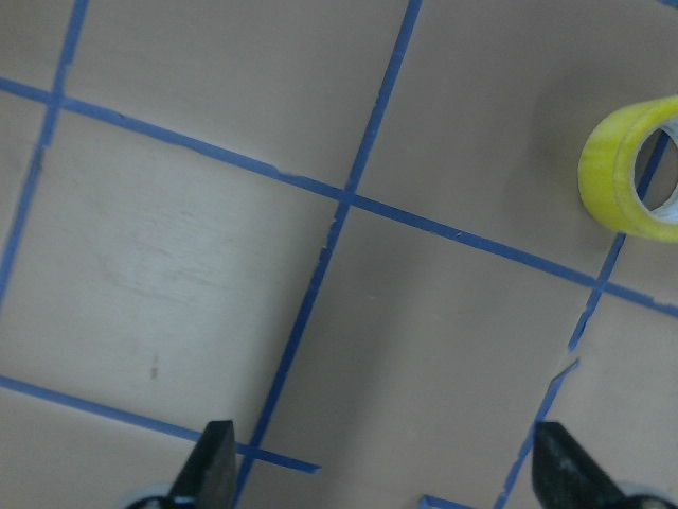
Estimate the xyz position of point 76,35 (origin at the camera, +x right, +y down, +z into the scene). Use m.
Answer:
(-0.199, -0.160, 0.363)

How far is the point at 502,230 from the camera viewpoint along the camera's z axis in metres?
0.427

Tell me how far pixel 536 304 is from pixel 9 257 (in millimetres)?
448

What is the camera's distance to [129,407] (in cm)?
43.6

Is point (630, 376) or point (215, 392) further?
point (630, 376)

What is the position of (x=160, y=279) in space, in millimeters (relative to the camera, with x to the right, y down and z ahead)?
(-155, 22, 410)

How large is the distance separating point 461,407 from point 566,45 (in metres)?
0.327

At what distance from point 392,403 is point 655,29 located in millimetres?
385

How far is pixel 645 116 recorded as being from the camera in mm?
374

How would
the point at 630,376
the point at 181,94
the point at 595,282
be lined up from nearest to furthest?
the point at 181,94, the point at 595,282, the point at 630,376

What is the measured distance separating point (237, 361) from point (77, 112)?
0.771ft

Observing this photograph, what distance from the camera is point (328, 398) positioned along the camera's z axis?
0.448 meters

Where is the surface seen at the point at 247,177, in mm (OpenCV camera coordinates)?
(-80, -60, 397)

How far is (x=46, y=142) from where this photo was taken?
0.378 meters

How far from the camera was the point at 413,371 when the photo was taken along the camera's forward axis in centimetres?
45.3

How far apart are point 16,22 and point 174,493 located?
15.21 inches

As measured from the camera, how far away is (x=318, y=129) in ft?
1.287

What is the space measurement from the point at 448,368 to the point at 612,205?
196mm

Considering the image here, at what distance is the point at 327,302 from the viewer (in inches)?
16.82

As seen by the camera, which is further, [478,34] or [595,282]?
[595,282]

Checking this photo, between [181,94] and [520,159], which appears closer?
[181,94]

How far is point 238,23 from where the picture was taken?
1.213ft

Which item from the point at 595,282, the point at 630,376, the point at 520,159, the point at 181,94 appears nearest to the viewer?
the point at 181,94
